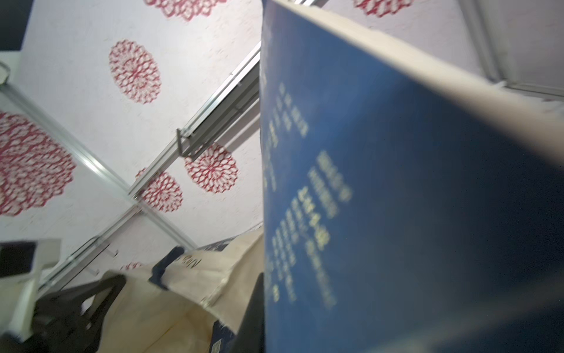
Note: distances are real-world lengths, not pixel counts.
The point at (121,147) lies at a distance from the point at (441,28) of about 42.0 inches.
The picture puts the point at (104,18) at a depth of 22.1 inches.
The scene depth at the point at (441,28) is 19.1 inches.
